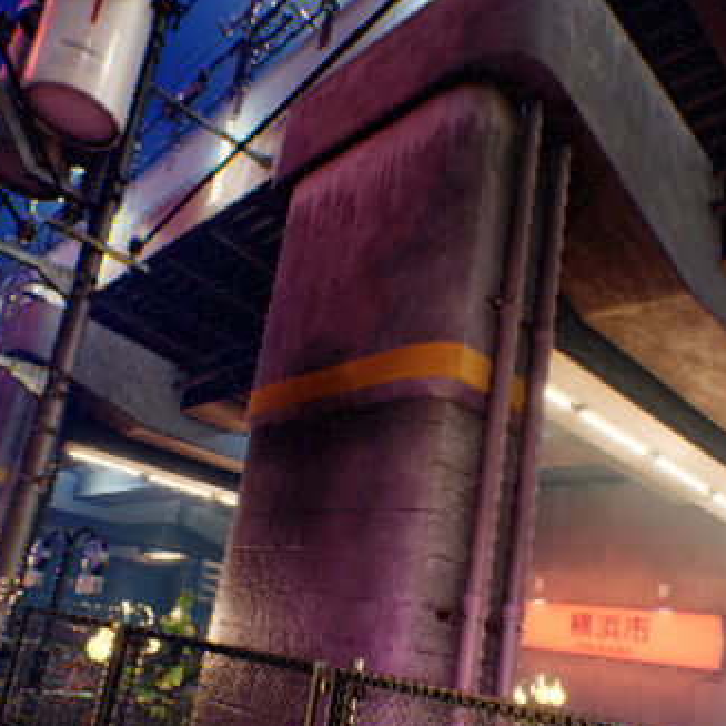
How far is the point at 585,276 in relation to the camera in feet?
29.6

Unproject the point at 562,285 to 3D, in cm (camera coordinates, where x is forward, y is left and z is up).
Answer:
(927, -252, 91)

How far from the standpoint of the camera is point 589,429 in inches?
456

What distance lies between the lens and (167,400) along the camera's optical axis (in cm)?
1915

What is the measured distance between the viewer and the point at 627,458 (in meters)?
12.6

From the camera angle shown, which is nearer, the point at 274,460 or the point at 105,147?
the point at 105,147

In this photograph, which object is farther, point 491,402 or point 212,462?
point 212,462

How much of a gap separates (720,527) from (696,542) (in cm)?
83

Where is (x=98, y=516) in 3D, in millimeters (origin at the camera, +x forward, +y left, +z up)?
(38923, 14852, -8761)

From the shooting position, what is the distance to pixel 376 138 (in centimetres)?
841

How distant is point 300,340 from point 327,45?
6.08 metres

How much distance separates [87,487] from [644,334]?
3382cm

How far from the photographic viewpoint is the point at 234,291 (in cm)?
1606

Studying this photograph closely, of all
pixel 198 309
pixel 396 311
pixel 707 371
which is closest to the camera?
pixel 396 311

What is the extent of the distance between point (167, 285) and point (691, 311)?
11.6 meters

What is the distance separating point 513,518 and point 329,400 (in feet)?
7.22

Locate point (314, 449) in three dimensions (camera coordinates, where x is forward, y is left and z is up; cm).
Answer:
(720, 50, -92)

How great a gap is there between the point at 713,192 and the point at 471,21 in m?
4.11

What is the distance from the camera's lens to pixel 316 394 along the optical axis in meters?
7.43

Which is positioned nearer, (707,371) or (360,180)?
(360,180)

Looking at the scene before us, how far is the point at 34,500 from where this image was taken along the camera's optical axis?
573 cm

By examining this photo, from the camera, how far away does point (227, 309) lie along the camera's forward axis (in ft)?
55.4

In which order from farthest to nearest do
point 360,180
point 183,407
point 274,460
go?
point 183,407, point 360,180, point 274,460
